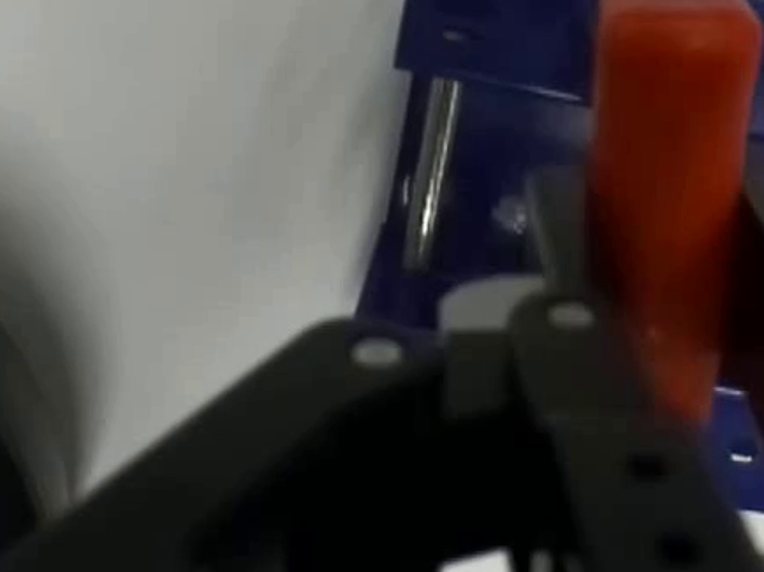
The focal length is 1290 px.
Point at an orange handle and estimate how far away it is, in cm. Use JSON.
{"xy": [675, 118], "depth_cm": 14.3}
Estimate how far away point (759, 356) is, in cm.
14.7
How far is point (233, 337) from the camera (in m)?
0.362
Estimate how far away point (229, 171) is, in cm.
34.9
